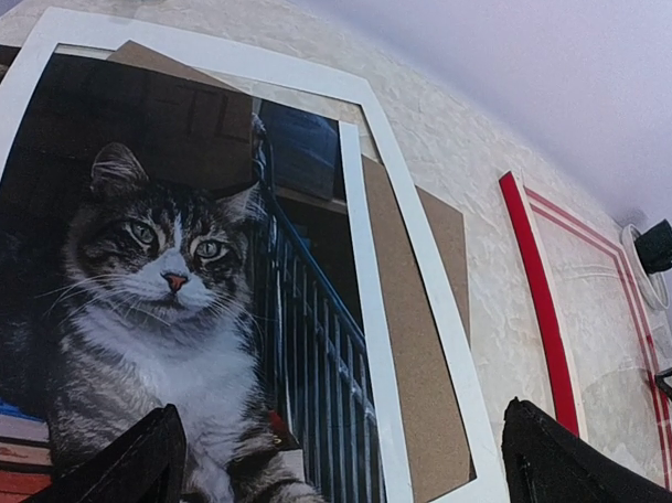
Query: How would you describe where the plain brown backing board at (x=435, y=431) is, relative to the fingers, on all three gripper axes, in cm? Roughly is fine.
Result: Right 6 cm / down 10 cm / forward 7 cm
